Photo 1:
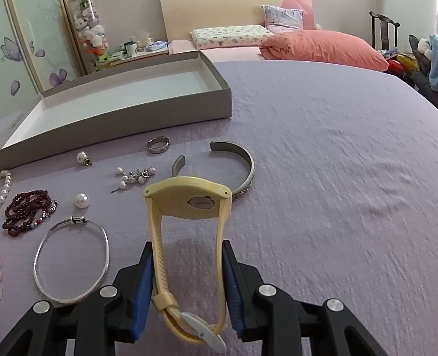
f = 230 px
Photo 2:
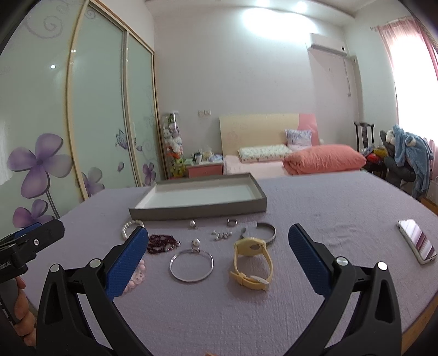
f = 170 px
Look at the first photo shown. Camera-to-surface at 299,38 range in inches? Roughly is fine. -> 40 inches
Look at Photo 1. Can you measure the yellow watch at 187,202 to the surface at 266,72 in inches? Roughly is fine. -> 13 inches
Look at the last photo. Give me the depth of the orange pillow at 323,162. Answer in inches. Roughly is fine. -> 45 inches
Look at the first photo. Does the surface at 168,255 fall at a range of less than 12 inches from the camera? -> Yep
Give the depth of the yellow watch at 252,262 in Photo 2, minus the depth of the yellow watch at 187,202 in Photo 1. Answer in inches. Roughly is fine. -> 4 inches
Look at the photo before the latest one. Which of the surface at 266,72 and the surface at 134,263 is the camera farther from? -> The surface at 266,72
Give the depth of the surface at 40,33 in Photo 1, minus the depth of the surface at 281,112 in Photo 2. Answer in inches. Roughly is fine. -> -46 inches
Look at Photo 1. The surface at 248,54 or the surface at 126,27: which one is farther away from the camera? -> The surface at 126,27
